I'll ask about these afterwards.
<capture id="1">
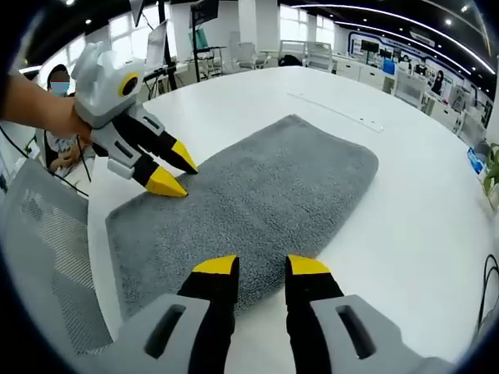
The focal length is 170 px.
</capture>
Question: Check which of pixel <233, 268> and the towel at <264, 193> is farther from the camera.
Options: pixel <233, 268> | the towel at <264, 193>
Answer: the towel at <264, 193>

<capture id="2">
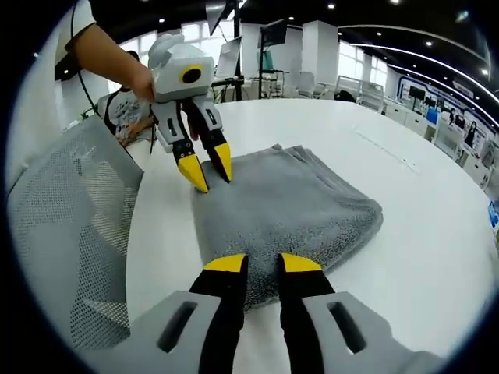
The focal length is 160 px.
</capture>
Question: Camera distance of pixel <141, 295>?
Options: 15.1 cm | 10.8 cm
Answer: 10.8 cm

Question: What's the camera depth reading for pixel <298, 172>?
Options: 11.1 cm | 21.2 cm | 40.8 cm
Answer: 21.2 cm

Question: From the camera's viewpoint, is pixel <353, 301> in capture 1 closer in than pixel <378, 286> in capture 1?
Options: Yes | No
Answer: Yes

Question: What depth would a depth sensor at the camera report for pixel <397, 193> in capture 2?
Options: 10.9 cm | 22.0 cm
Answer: 22.0 cm

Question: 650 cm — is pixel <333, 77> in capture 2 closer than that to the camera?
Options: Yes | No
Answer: Yes

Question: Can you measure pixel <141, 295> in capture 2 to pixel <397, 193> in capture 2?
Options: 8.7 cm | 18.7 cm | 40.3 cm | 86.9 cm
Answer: 40.3 cm

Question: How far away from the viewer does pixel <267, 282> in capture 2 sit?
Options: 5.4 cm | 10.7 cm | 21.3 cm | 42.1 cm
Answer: 10.7 cm

